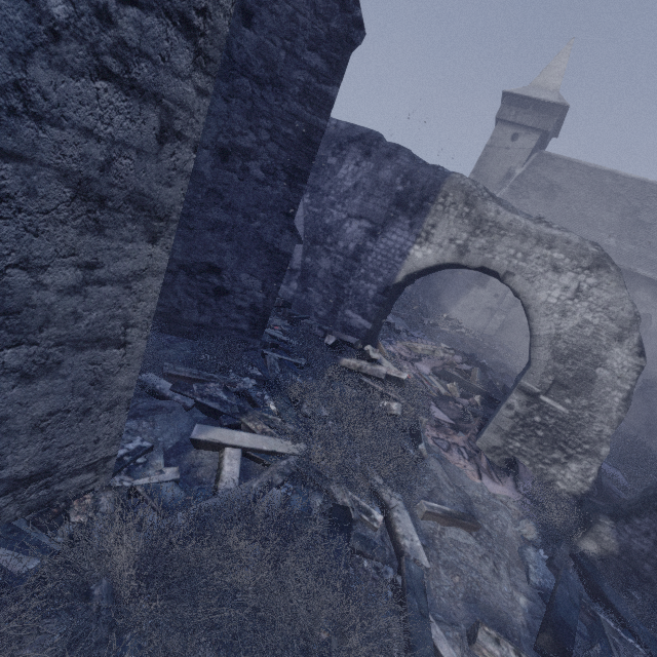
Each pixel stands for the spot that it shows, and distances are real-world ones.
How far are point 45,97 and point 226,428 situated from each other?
10.3ft

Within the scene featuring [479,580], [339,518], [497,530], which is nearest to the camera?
[339,518]

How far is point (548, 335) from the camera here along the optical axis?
5.34 m

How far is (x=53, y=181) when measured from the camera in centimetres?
137

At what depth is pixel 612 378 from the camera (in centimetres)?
493

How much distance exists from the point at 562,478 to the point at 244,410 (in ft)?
16.8

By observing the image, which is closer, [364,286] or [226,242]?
[226,242]

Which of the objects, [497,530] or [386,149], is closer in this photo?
[497,530]

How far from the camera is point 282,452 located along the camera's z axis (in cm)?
363

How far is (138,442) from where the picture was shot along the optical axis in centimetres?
297

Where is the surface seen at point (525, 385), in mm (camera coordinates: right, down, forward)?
(3294, 955, 5504)

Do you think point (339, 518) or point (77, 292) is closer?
point (77, 292)

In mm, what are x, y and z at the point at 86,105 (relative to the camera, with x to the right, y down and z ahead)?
(-982, -907, 1335)

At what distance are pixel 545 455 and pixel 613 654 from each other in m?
2.86

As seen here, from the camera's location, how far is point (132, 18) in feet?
4.32

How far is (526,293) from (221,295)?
16.5 ft

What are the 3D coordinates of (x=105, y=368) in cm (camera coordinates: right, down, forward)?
(-137, 24, 202)

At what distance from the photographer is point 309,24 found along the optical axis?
414cm

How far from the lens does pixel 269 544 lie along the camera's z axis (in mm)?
2486

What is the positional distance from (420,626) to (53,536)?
8.52ft

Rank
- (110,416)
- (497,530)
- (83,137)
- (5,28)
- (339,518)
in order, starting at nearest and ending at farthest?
(5,28) → (83,137) → (110,416) → (339,518) → (497,530)

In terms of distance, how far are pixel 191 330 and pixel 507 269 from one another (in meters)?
5.44

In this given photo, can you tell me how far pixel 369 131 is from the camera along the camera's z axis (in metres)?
7.01
